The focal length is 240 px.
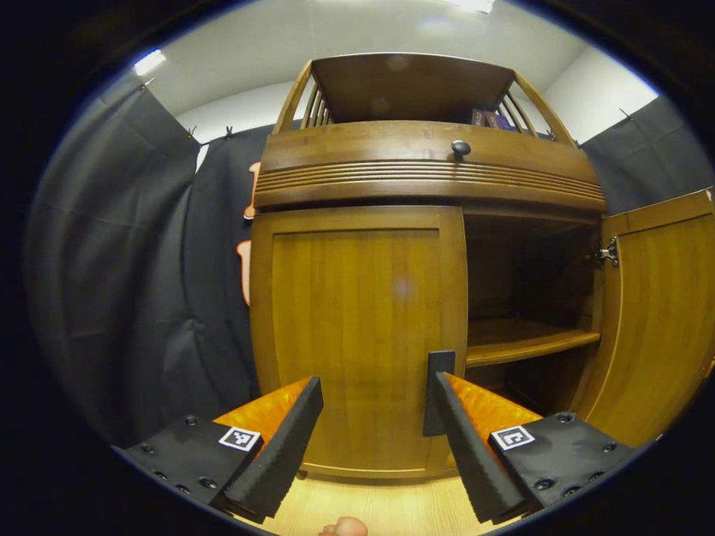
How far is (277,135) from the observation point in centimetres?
32.0

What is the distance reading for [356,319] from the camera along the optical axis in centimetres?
27.9

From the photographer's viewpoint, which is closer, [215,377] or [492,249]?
[492,249]

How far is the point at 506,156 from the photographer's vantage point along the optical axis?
0.870 feet

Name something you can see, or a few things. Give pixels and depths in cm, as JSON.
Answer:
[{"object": "brown wooden shoe cabinet", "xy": [358, 335], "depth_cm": 27.8}]

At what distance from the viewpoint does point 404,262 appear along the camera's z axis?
276mm

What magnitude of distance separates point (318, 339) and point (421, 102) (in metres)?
0.833

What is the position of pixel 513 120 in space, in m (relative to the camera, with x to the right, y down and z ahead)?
(0.426, -0.478, 0.432)

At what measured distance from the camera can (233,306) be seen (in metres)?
0.848

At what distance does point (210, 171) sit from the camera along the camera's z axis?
0.903 meters

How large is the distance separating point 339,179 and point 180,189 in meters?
0.968

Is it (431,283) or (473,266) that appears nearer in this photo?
(431,283)

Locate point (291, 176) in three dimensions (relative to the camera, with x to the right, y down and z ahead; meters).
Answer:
(-0.093, -0.144, 0.301)

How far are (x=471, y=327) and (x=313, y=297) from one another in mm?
379

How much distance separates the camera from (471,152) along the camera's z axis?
272 millimetres

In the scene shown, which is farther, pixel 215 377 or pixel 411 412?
pixel 215 377

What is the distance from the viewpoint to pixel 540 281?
458 millimetres

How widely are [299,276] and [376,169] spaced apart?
0.185 m
